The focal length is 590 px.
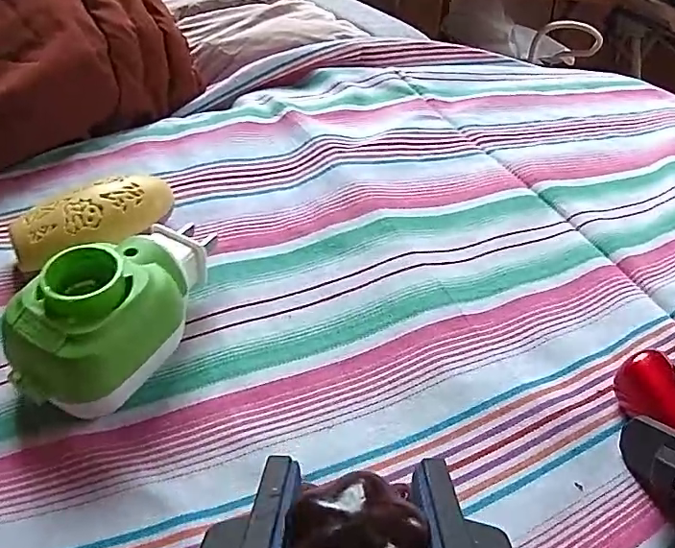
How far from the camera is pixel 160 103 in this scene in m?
0.36

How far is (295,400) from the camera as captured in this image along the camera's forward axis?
0.19 m

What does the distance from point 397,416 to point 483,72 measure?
34.8cm

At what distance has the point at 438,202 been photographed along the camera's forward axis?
0.960ft

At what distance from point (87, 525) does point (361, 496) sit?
9.8cm

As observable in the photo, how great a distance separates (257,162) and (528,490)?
0.695ft

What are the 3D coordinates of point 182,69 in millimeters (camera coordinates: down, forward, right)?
(-140, 375, -104)

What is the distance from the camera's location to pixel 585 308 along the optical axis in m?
0.24

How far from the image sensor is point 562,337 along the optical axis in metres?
0.23

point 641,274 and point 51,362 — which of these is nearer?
point 51,362

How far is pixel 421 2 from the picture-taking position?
0.77 meters

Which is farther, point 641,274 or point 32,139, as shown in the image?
point 32,139

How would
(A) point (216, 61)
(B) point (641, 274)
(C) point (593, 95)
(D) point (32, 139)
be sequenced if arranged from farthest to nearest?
(C) point (593, 95) → (A) point (216, 61) → (D) point (32, 139) → (B) point (641, 274)

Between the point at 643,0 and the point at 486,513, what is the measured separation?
5.091 feet

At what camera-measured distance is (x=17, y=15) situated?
0.30 m

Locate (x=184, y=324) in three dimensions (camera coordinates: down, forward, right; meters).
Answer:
(0.017, 0.198, -0.053)

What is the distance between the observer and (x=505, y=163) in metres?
0.33

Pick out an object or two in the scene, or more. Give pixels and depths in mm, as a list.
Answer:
- yellow oval case [94,219]: 222 mm
- pillow [253,18]: 447 mm
- striped bedspread [453,245]: 265 mm
